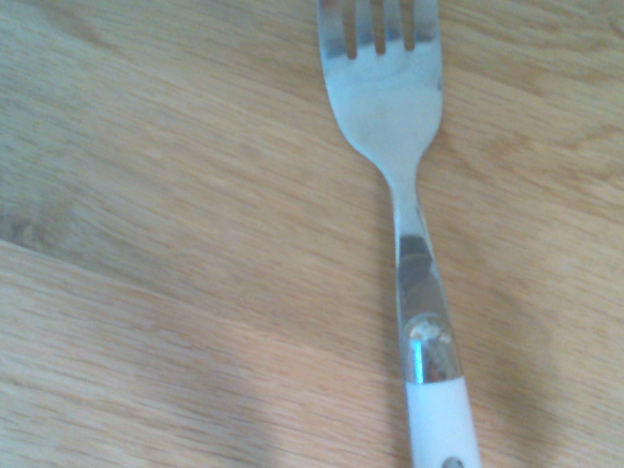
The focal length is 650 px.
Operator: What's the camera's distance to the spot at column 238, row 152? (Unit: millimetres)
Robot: 153 millimetres.
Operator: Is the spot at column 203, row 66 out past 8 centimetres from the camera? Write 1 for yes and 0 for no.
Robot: 1
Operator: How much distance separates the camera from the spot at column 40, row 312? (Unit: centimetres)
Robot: 15.3 centimetres.
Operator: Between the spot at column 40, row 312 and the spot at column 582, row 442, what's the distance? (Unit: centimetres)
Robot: 13.2 centimetres.
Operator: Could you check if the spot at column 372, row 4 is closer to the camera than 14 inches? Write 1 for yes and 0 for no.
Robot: 1
